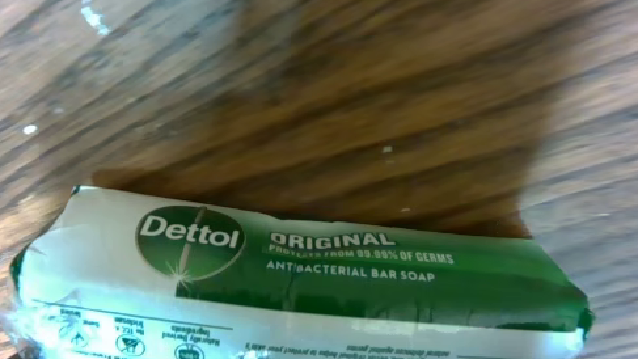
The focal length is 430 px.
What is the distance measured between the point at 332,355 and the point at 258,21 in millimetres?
51

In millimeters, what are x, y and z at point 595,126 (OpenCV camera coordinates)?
(45, -9, 72)

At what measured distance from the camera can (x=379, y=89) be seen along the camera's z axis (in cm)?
7.0

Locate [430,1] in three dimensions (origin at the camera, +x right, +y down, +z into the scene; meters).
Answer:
(0.016, -0.026, 0.063)

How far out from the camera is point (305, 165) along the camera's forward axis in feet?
0.254

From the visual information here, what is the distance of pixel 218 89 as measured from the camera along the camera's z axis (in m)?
0.070

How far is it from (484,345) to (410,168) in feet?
0.100

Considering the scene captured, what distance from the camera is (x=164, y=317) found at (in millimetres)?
59

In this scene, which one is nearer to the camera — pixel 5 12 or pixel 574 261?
pixel 5 12

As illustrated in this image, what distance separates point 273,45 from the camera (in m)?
0.066

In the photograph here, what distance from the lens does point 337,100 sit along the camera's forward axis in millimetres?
71

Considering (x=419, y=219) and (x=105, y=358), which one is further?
(x=419, y=219)

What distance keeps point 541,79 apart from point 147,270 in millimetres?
67

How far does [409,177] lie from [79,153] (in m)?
0.062

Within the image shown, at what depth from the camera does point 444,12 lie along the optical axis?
0.209 feet

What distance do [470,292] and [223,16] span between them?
0.056 meters

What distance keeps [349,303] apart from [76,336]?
0.132 feet

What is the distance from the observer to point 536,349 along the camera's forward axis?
0.065 meters

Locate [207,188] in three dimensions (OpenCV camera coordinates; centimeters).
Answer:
(-2.1, 0.2, 8.0)

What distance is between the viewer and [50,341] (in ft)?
0.194
